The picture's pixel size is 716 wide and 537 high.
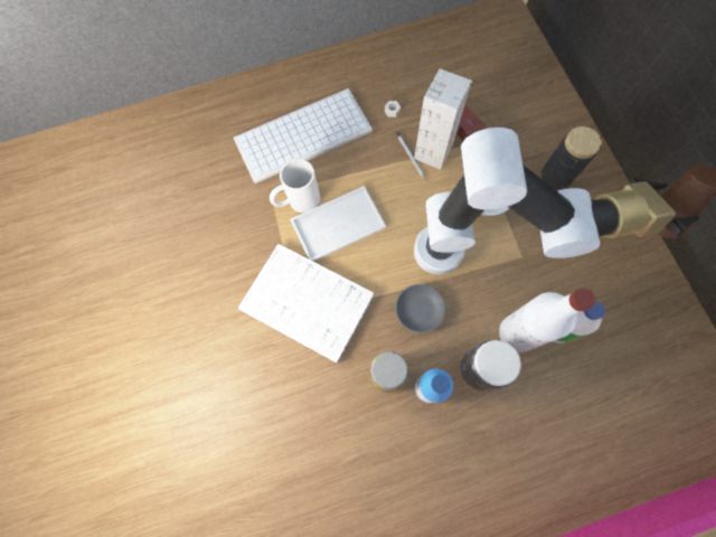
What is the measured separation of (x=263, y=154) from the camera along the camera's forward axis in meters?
1.038

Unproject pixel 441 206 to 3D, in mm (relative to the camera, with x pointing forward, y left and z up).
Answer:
(789, -146, 109)

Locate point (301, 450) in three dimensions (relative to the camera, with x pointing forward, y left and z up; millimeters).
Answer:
(859, 108, -348)

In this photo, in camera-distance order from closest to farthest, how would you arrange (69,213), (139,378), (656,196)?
(656,196), (139,378), (69,213)

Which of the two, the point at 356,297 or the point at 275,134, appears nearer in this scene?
the point at 356,297

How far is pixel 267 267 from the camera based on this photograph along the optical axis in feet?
3.100

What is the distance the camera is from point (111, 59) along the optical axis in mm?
980

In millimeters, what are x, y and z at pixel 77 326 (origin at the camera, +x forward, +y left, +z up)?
(947, 591, -121)

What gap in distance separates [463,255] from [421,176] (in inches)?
8.52

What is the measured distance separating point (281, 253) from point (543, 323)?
0.530m

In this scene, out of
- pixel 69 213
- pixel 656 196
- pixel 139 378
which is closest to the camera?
pixel 656 196

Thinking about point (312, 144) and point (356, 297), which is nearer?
point (356, 297)

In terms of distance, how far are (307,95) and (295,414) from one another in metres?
0.743

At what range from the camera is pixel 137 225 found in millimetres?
1011

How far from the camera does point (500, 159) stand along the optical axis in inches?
23.56

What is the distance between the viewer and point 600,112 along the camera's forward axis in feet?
3.661

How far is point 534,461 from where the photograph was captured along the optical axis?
84.0 centimetres

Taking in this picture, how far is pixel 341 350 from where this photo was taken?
888 mm

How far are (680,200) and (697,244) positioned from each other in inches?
11.54

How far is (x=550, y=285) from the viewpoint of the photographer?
0.938 metres

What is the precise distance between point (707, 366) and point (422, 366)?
55.7 cm

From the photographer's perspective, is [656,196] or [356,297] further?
[356,297]

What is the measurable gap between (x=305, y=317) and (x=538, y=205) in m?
0.489
